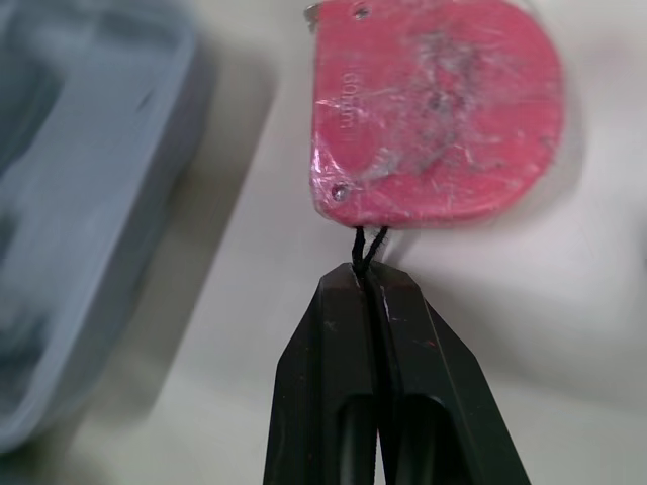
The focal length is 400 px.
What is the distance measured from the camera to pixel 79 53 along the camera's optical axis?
12.3 centimetres

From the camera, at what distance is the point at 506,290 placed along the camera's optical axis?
94 mm

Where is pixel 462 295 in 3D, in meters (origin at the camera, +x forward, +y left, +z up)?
(0.095, -0.033, -0.013)

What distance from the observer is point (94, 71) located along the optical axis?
12.1cm

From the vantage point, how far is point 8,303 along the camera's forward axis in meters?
0.11

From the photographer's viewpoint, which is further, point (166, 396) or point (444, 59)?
point (166, 396)

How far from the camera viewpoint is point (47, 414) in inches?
3.77

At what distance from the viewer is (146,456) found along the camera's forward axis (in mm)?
107

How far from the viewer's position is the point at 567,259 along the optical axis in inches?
3.66

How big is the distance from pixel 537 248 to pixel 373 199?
0.04 metres

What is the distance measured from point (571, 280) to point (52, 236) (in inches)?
5.51

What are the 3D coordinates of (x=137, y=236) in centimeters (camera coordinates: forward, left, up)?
(10.5, 5.0, 0.2)

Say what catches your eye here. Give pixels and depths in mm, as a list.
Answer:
- tape measure [434, 110]: 86 mm

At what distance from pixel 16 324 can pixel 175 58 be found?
0.09 m

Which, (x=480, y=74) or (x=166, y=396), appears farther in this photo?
(x=166, y=396)

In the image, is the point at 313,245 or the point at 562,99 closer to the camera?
the point at 562,99

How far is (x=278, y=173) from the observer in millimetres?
110

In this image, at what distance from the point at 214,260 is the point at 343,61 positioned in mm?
62
